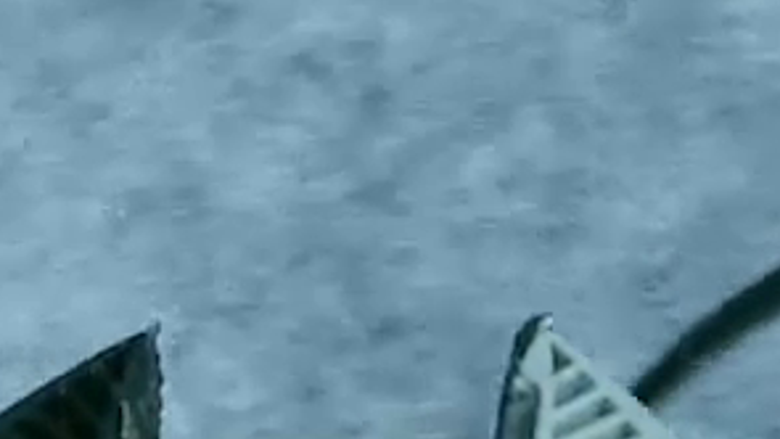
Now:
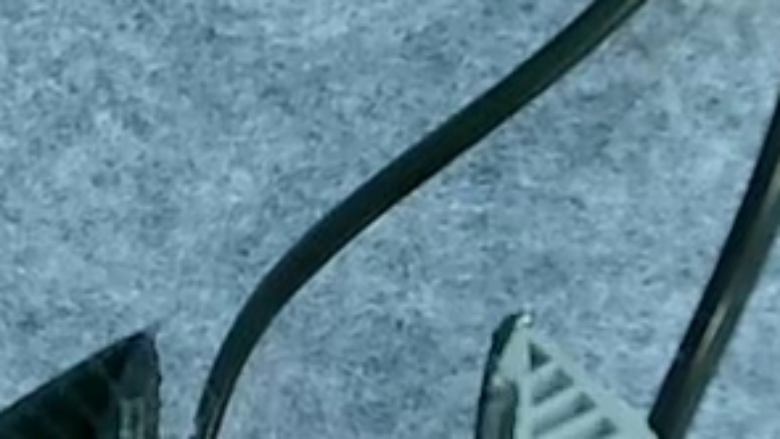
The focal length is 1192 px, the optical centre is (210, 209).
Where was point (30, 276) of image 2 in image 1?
[403, 277]
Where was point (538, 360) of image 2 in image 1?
on the gripper
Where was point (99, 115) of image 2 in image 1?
[524, 111]
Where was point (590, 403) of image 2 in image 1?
on the gripper
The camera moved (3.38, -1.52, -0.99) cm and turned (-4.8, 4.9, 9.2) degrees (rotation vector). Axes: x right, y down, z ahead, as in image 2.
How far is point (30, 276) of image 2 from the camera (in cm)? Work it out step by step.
Match in image 1: (403, 277)
Lens distortion: small
Corrected for the turn = (403, 277) rotated by (4.8, -4.9, -9.2) degrees = (300, 154)
Parallax in x = 300 - 30 = 270 px
Pixels from centre = 300 - 210 = 90 px
Depth = (focal length * move right - pixels from centre * move ahead) / parallax = (1192 * 3.38 - 90 * (-0.99)) / 270 = (4028.96 - (-89.1)) / 270 = 4118.06 / 270 = 15.3 cm
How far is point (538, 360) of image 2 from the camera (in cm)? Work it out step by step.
Match in image 1: it moves with the camera, so can't triangulate
Depth by eye: about 11.8 cm
